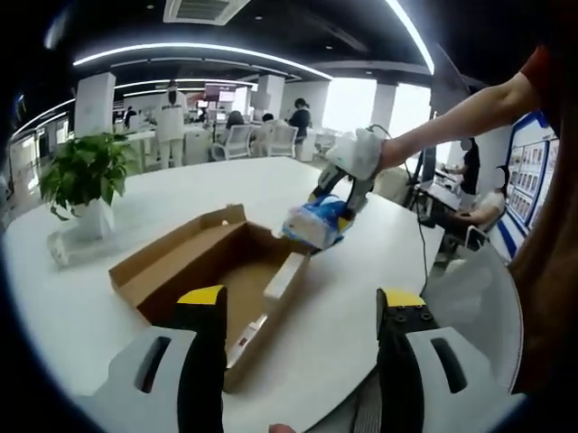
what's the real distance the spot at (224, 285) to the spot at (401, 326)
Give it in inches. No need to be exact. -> about 14in
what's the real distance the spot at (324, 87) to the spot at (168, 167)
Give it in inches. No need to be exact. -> about 212in
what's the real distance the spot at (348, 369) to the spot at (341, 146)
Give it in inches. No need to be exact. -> about 14in
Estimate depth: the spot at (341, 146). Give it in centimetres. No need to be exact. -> about 28cm
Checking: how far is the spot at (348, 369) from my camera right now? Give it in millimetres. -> about 215mm
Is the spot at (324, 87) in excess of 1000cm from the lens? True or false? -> false
